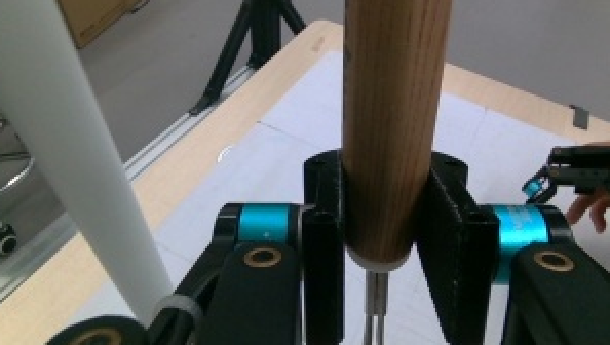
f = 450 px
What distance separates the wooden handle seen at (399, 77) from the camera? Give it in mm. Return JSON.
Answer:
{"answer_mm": 77}
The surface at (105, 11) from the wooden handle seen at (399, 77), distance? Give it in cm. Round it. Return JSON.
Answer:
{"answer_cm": 191}
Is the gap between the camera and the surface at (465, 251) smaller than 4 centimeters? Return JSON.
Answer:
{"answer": false}
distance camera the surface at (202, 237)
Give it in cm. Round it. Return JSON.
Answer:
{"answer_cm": 47}
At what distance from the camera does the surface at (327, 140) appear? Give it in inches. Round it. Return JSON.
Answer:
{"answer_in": 22}
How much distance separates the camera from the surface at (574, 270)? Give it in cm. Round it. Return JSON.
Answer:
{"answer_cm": 6}
